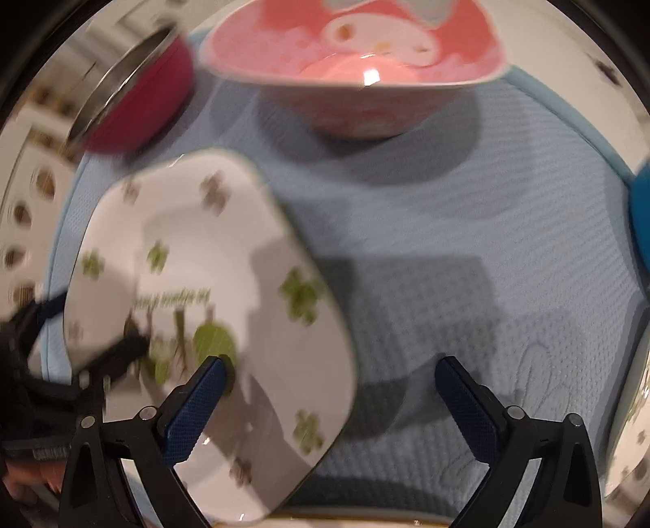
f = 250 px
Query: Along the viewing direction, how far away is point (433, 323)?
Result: Around 9.7 cm
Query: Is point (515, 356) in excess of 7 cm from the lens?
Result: Yes
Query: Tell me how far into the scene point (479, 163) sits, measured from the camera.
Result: Around 9.6 cm
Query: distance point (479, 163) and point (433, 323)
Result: Around 8.2 cm
